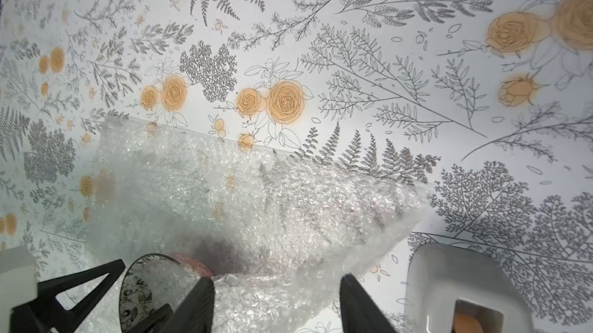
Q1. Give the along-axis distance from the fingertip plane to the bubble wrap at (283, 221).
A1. 12 centimeters.

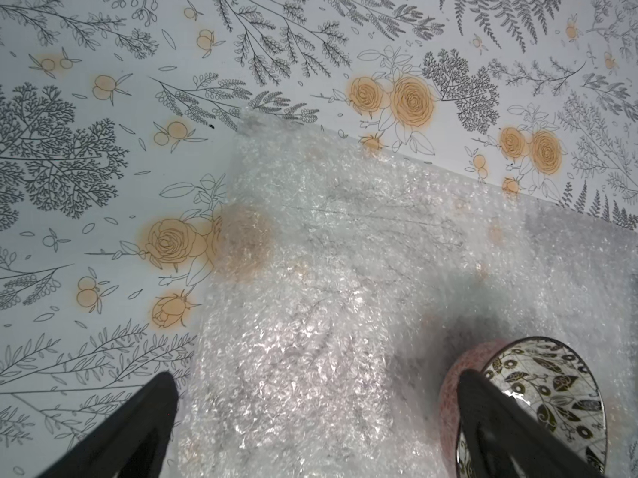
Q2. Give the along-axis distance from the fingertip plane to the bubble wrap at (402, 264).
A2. 12 centimeters.

